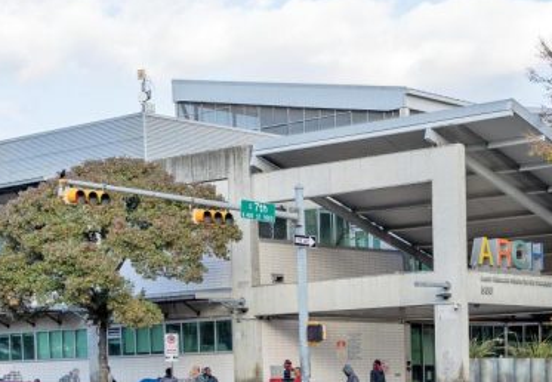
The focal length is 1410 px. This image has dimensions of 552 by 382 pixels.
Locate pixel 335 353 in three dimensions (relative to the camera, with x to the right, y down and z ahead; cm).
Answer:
(188, 511, 4489)

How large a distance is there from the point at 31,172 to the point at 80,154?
8.31 feet

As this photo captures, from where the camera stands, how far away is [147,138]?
4724 centimetres

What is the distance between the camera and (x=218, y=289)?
147 feet

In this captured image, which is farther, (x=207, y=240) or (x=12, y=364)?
(x=12, y=364)

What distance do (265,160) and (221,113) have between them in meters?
20.1

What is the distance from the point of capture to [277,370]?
4388cm

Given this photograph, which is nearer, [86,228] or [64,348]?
[86,228]

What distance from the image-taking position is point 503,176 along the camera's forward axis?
42.6 metres

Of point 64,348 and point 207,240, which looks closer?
point 207,240

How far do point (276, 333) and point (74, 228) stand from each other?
7200 millimetres

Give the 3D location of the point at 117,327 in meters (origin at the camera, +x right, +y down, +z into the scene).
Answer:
(-5.27, 4.58, 48.58)

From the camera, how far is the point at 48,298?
4210 centimetres

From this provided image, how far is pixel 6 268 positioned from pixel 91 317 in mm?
2888

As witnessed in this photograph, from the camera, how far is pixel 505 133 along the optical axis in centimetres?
3994

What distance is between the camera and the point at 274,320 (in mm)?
44158

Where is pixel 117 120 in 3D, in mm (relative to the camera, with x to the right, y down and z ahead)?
(-5302, -2382, 48327)

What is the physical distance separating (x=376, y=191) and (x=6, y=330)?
17.5 metres

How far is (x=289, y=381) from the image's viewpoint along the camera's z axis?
43.3 metres

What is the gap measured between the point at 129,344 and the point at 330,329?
25.6 feet

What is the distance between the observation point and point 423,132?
4046 centimetres
